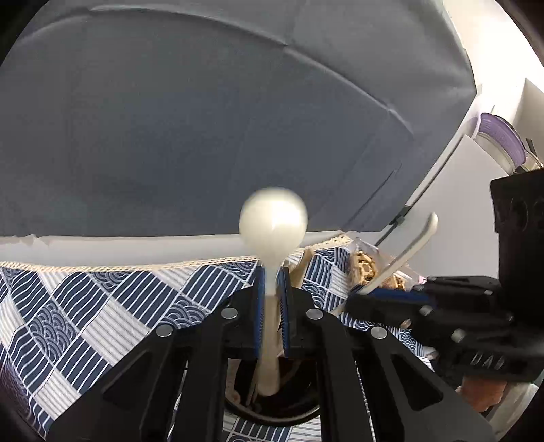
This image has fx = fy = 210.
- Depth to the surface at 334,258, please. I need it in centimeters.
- 46 cm
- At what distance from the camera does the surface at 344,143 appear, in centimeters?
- 30 cm
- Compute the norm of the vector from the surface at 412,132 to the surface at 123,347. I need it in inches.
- 24 in
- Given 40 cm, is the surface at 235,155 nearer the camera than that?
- yes
